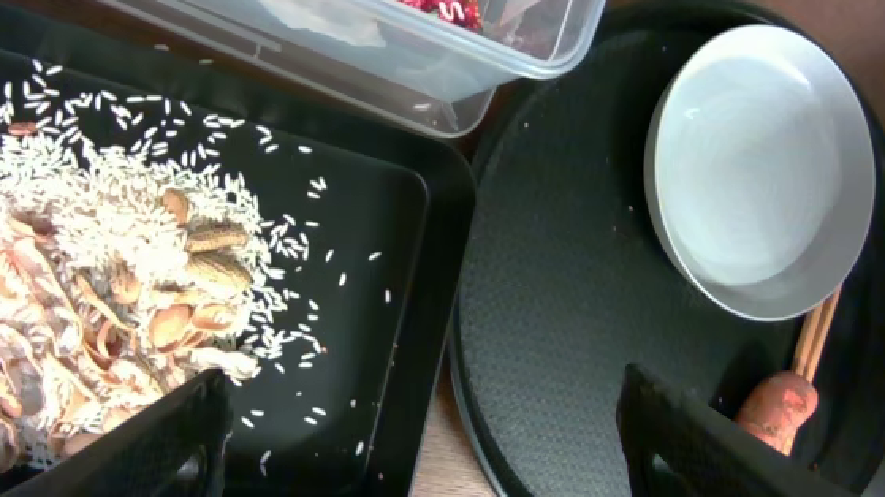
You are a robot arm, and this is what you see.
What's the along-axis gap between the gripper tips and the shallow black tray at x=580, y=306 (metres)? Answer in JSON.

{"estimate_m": 0.174}

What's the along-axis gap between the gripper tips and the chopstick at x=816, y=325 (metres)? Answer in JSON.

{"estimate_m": 0.214}

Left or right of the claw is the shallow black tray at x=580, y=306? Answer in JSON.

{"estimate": "right"}

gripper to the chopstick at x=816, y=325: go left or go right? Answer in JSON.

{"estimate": "right"}

